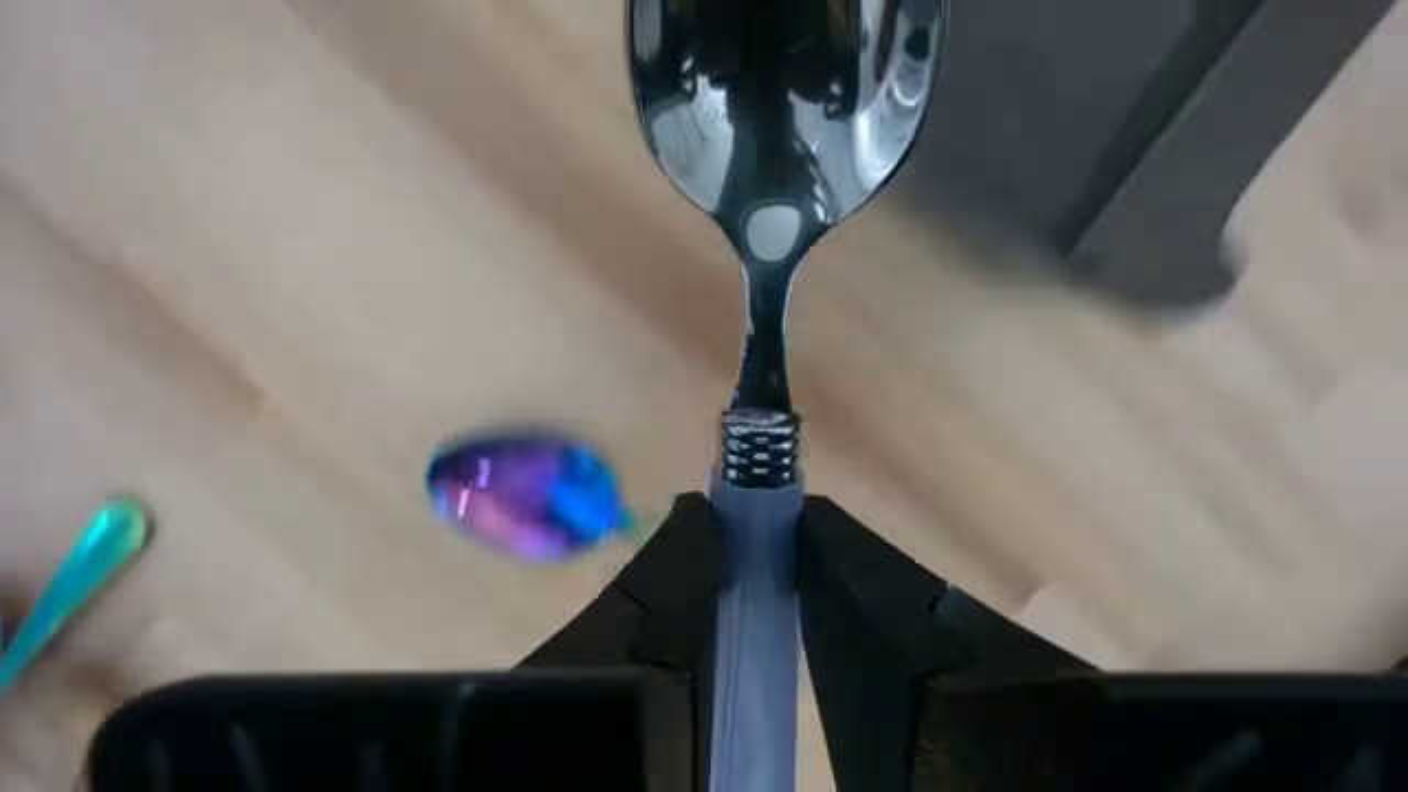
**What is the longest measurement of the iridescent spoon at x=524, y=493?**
64 mm

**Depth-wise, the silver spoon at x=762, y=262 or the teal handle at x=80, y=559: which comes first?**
the silver spoon

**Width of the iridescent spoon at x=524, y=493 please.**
43 mm

